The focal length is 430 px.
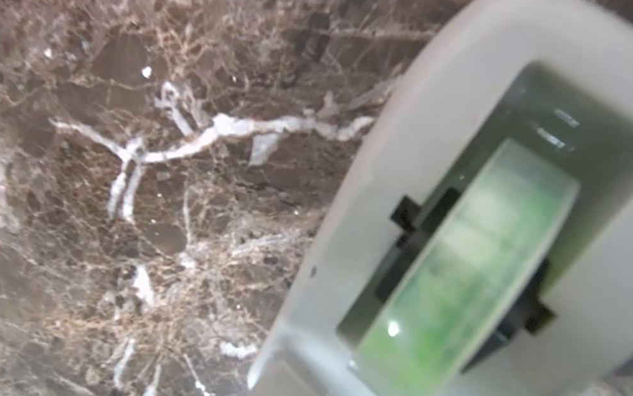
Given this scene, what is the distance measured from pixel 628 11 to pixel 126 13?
0.156 meters

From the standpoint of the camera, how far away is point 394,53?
12.2 centimetres

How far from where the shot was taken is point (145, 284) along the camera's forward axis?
168 mm

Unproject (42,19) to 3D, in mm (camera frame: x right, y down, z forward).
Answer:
(-116, -70, 173)

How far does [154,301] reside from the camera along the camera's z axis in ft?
0.547

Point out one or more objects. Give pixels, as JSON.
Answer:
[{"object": "tape dispenser", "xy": [511, 233]}]

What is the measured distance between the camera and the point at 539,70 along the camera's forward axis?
6.8cm

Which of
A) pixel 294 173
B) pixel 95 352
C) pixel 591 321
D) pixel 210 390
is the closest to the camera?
pixel 591 321

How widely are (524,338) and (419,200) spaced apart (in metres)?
0.027

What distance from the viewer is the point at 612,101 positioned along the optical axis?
0.065 metres

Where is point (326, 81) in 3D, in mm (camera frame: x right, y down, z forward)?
(3, -33, 131)

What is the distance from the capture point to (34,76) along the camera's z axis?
0.179 metres

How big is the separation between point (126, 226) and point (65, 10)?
8.6cm

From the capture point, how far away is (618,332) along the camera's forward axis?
0.067m

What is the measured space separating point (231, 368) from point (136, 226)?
2.48 inches

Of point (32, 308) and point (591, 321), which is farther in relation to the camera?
point (32, 308)

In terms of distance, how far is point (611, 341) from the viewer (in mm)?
68

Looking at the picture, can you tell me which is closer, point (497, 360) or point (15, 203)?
point (497, 360)
